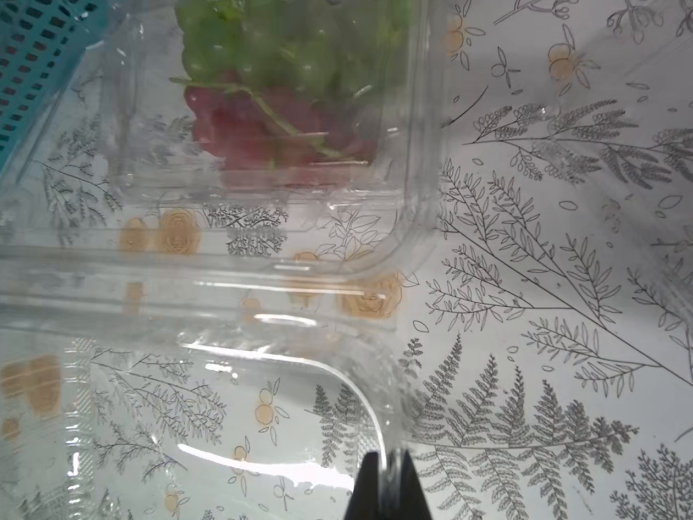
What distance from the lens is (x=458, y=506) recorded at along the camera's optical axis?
0.584 feet

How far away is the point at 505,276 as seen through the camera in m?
0.174

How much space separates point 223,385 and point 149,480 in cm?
9.1

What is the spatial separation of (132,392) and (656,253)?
32.7 cm

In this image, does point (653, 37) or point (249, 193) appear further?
point (249, 193)

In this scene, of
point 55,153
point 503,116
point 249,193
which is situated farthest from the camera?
point 55,153

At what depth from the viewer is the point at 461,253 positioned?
0.184 metres

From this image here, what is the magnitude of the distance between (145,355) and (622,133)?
314mm

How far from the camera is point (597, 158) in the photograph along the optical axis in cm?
16.0

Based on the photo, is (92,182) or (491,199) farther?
(92,182)

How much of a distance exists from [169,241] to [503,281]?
0.224 m

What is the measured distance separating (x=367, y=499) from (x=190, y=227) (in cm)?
22.8

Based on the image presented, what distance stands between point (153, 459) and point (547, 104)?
1.043 ft

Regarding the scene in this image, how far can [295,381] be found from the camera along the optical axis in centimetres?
22.2

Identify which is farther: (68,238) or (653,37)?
(68,238)

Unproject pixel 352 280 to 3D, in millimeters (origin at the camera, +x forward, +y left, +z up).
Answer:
(210, -5, -11)

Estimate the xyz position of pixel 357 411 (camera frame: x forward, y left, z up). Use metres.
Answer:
(0.203, -0.007, -0.078)

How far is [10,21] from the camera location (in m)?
0.271

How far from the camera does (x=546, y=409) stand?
163 millimetres

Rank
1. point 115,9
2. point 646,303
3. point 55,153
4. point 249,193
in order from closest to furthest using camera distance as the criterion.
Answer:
1. point 646,303
2. point 249,193
3. point 115,9
4. point 55,153

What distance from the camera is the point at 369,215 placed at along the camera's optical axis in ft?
0.682

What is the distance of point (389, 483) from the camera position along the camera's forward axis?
92mm

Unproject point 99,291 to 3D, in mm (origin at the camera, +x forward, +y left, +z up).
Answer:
(301, 186, -22)
